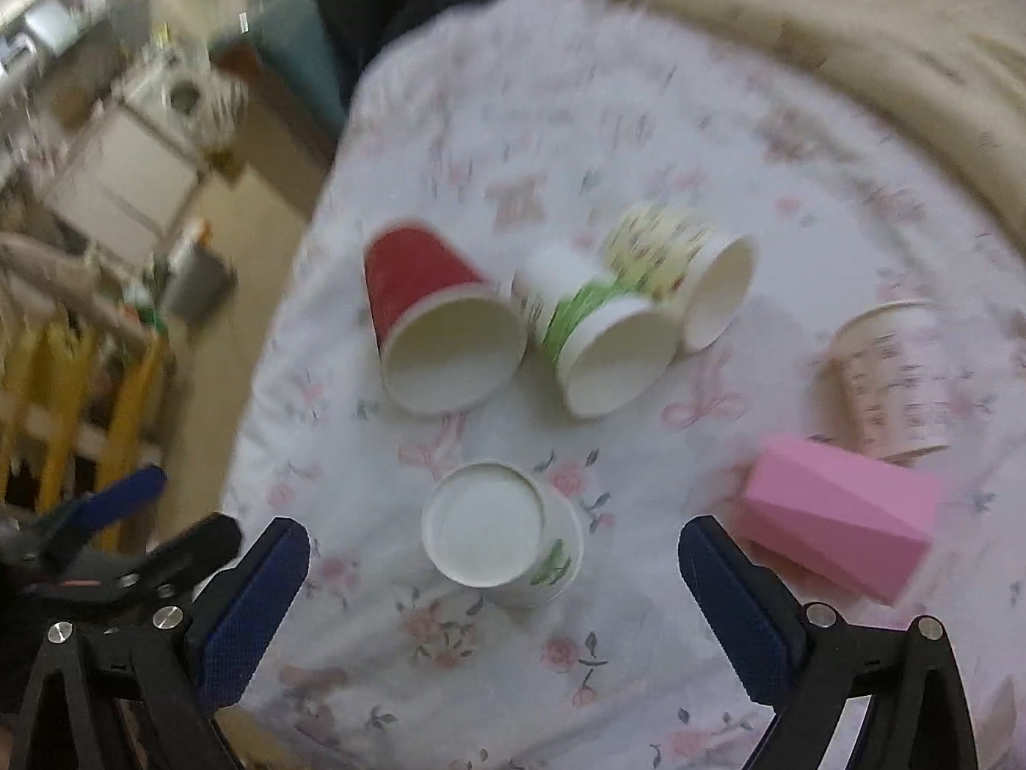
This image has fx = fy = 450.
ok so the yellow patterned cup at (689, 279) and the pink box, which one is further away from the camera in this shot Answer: The yellow patterned cup is the farther one.
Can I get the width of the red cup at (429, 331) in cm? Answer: Best guess: 7.8 centimeters.
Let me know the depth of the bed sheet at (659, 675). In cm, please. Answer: That's 18.1 centimeters.
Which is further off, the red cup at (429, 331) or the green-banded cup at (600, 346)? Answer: Looks like the red cup.
